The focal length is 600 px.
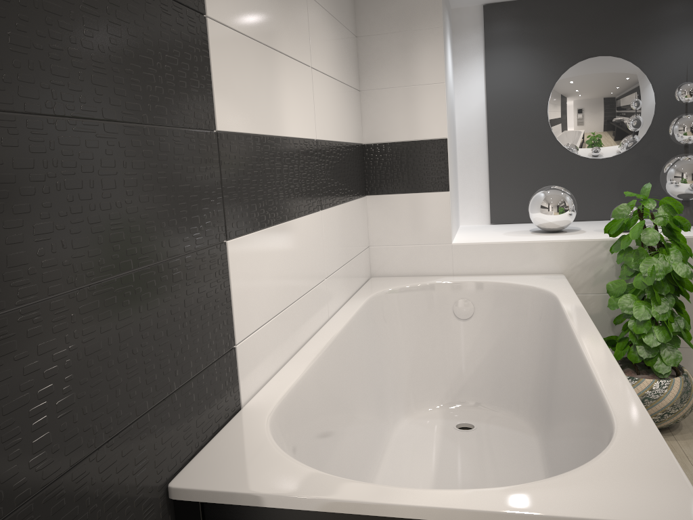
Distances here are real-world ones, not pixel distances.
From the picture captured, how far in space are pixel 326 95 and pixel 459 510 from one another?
73.1 inches

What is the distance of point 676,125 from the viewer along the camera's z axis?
3.29 metres

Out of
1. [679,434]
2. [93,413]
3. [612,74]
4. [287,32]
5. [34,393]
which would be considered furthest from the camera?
[612,74]

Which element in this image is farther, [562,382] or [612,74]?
[612,74]

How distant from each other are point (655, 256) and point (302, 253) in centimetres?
163

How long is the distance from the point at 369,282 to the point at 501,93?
1585 millimetres

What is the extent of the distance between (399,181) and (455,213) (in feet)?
1.81

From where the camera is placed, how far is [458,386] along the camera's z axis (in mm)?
3074

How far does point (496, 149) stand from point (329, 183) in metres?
1.72

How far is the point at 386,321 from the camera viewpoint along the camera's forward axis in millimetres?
2945

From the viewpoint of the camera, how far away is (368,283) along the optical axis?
3.15 meters

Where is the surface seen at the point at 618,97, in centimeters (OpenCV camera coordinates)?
(164, -86, 362)

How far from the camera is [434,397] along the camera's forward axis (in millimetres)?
3067

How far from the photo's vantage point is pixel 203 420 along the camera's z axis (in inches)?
55.0

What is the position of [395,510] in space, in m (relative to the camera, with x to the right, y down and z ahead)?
(0.09, 0.50, 1.11)

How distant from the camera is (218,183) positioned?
4.96ft

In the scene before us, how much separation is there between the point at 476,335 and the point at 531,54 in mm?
1850

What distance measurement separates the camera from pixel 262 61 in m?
1.83

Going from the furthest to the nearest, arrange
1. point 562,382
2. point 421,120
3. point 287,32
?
point 421,120, point 562,382, point 287,32

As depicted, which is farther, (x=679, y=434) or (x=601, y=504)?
(x=679, y=434)

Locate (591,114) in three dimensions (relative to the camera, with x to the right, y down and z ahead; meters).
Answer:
(1.49, -0.77, 3.66)

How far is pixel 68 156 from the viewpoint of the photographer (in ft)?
3.22

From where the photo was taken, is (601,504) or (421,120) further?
(421,120)
